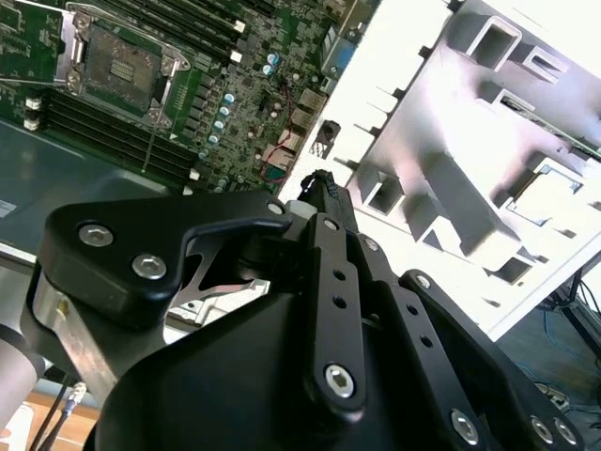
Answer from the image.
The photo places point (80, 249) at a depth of 7.2 centimetres.
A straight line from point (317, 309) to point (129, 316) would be 3.8 centimetres long.
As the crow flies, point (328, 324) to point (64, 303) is 5.4 centimetres.
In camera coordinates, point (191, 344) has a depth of 6.8 centimetres.
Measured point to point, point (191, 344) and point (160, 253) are 2.2 centimetres apart.
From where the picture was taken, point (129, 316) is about 7.2 centimetres away.
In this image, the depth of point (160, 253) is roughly 8.0 centimetres.
